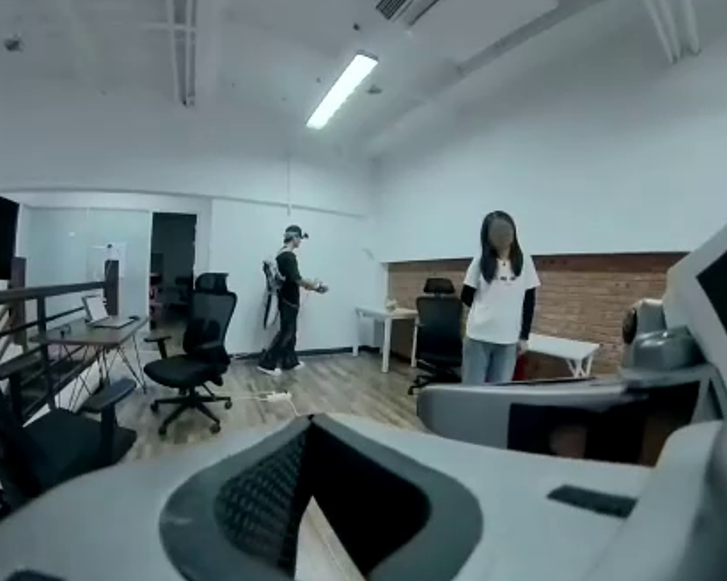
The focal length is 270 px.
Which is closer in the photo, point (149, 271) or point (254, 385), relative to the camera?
point (254, 385)

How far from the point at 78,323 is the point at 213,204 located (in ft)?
7.171

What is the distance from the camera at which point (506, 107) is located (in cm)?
235.4

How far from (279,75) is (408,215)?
2.406 metres

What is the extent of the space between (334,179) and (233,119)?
1672 millimetres

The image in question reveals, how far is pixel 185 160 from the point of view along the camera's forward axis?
263.4 centimetres

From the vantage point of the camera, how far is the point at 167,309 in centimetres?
412.3

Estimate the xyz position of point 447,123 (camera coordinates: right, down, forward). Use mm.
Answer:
(1099, -2018, 2992)

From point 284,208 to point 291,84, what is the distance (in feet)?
5.239

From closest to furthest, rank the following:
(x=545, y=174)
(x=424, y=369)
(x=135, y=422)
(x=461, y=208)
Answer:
1. (x=135, y=422)
2. (x=545, y=174)
3. (x=461, y=208)
4. (x=424, y=369)

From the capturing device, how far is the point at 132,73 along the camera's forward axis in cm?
183.1

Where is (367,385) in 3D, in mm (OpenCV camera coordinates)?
(69, 1044, 2902)

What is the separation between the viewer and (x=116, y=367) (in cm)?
200.6

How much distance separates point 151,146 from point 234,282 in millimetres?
2077

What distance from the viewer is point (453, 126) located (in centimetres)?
294.7

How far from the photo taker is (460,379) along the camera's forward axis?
3025 mm

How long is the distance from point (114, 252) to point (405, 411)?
369.0cm

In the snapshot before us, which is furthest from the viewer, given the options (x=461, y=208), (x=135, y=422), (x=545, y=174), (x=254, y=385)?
(x=461, y=208)

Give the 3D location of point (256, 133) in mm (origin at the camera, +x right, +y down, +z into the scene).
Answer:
(-1375, -2152, 3106)

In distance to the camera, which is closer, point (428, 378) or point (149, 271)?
point (428, 378)

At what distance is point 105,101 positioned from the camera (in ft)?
6.284

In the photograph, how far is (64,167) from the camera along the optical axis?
1.766 meters

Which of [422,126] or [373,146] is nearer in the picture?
[422,126]
